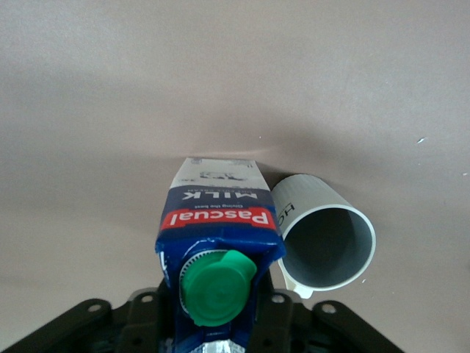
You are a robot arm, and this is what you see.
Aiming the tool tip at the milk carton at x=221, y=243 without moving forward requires 0.1 inches right and 1.5 inches up.
